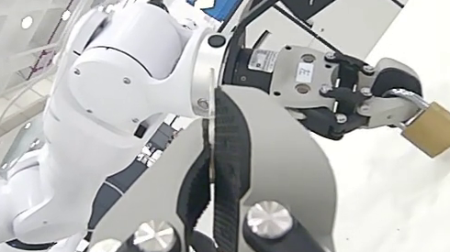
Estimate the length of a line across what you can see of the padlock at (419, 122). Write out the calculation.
Actual span ≈ 3.6 cm
Edges: (407, 139), (434, 102)
Span in pixels = √((434 − 407)² + (139 − 102)²) = 46 px
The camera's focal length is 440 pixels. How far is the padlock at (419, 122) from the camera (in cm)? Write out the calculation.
Depth = focal length × actual span / span in pixels = 440 × 3.6 / 46 = 34.4 cm
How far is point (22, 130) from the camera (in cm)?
631.1
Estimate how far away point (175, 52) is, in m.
0.369
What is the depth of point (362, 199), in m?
0.428
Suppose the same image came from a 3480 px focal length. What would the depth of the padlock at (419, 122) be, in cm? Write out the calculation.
Depth = focal length × actual span / span in pixels = 3480 × 3.6 / 46 = 272.3 cm
